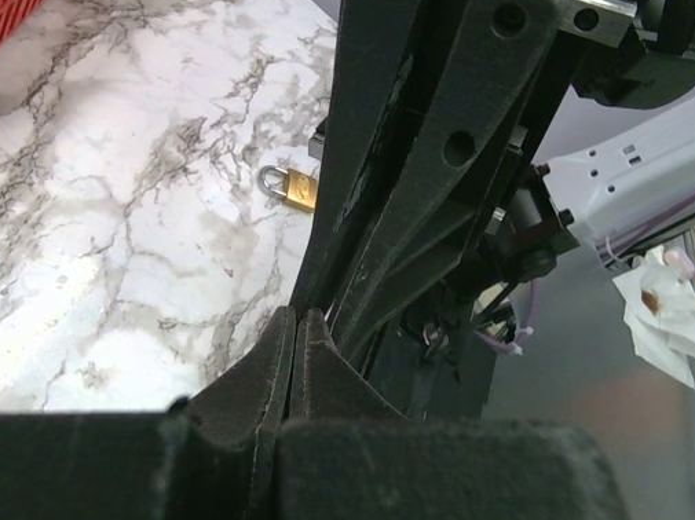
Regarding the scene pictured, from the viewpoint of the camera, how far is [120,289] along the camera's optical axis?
361 mm

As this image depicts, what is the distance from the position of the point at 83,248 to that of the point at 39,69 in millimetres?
156

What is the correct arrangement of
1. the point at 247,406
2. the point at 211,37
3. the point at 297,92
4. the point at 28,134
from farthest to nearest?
the point at 297,92 > the point at 211,37 > the point at 28,134 > the point at 247,406

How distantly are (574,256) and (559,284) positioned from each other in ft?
0.267

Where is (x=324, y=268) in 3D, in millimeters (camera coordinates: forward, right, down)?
(153, -7, 2)

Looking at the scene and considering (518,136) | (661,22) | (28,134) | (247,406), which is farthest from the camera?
(28,134)

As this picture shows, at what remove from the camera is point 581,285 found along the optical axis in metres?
0.737

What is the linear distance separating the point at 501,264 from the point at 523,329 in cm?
15.1

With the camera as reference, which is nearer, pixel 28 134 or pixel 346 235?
pixel 346 235

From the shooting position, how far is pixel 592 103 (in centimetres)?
69.9

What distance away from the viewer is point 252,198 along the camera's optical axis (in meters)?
0.468

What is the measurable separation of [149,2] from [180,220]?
243 mm

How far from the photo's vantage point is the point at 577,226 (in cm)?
44.5

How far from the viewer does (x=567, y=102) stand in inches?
28.02

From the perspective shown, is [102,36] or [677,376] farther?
[677,376]

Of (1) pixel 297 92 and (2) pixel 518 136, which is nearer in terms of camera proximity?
(2) pixel 518 136

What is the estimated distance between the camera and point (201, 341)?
37.9 cm

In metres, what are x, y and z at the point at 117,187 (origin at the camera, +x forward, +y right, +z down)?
(0.394, -0.172, -0.054)

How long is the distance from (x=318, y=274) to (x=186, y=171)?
321mm

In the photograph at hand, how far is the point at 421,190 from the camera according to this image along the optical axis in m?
0.146

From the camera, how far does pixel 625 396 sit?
67.4 cm

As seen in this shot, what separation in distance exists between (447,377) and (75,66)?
419 mm

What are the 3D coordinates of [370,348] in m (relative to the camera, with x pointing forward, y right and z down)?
(0.478, 0.020, 0.078)
